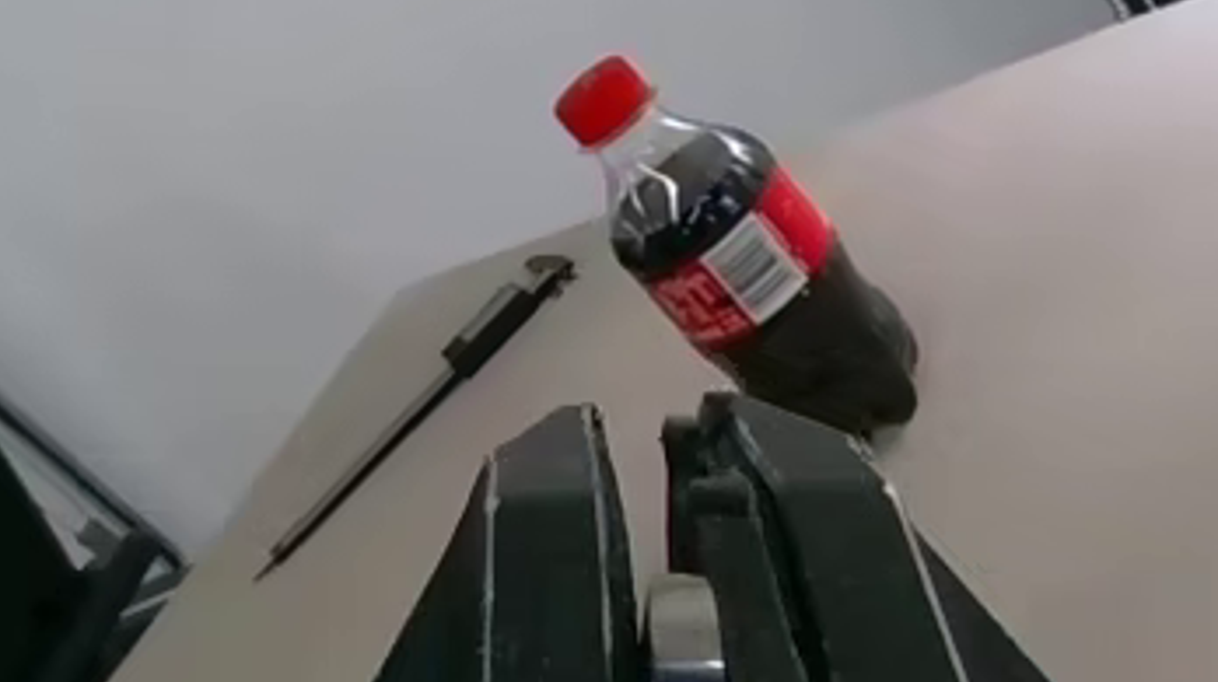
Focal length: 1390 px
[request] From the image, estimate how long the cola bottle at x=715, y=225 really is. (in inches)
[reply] 5.8in, roughly.
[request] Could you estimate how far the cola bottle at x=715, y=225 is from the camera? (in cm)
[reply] That's 41.9cm.
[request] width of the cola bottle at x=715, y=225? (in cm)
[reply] I'd put it at 5.6cm.
